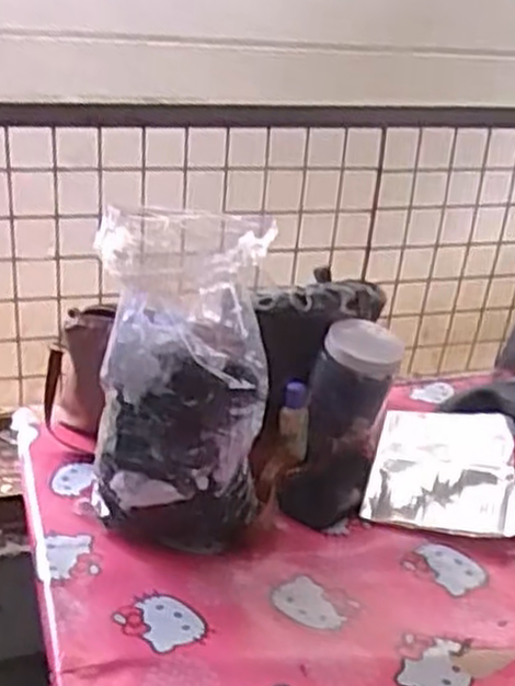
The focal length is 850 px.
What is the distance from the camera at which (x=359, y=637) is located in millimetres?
788

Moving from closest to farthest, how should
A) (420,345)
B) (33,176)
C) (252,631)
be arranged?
1. (252,631)
2. (33,176)
3. (420,345)

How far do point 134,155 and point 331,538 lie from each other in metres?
0.509

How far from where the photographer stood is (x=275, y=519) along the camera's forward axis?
93.4 cm

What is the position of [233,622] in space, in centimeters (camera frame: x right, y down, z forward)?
(-2.2, 26.7, 78.7)

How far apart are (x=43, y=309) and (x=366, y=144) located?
469 mm

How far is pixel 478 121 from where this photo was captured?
1203mm

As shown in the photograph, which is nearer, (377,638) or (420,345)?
(377,638)

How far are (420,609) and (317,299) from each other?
0.382 m

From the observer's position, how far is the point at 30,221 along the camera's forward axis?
1.037 meters

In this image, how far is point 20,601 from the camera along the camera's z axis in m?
1.190

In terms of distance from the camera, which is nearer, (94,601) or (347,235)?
(94,601)

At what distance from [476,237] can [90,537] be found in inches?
29.03

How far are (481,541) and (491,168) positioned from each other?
22.35 inches

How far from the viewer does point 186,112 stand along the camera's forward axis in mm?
1036

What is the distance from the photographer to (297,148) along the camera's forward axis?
1128 mm

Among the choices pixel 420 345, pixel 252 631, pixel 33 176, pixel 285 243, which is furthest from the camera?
pixel 420 345

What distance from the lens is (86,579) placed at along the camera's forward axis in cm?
81.9

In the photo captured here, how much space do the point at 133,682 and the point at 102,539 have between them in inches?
8.32

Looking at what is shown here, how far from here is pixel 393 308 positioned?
49.92 inches

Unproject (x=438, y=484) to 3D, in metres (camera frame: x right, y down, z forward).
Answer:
(0.278, 0.218, 1.305)

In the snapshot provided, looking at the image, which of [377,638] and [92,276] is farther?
[92,276]

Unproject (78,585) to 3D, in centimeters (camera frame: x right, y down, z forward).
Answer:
(-17.7, 23.9, 81.1)
